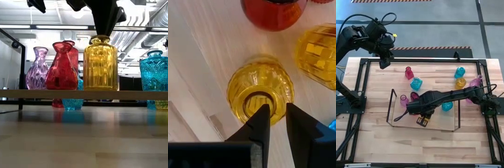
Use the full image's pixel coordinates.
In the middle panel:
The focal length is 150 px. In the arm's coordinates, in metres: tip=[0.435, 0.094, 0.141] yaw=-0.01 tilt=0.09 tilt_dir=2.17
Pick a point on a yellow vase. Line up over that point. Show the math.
Yellow vase: pixel (259, 91)
Going straight down, the gripper lands at: (277, 102)
Error right in the picture ≈ -0.014 m
Error up in the picture ≈ 0.010 m
Picture right, in the arm's axes = (cos(yaw), sin(yaw)) = (cos(-0.01), sin(-0.01)) = (1.000, -0.010)
Picture up, in the arm's axes = (-sin(yaw), cos(yaw)) = (0.010, 1.000)
Move = error right · picture right + error up · picture up = -0.014 · (1.000, -0.010) + 0.010 · (0.010, 1.000) = (-0.014, 0.010) m
Goal = tip + move = (0.435, 0.094) + (-0.014, 0.010) = (0.421, 0.104) m
Distance to move = √((-0.014)² + 0.010²) = 0.017 m
Lined up already (within 0.02 m)? 0.017 < 0.02, so yes
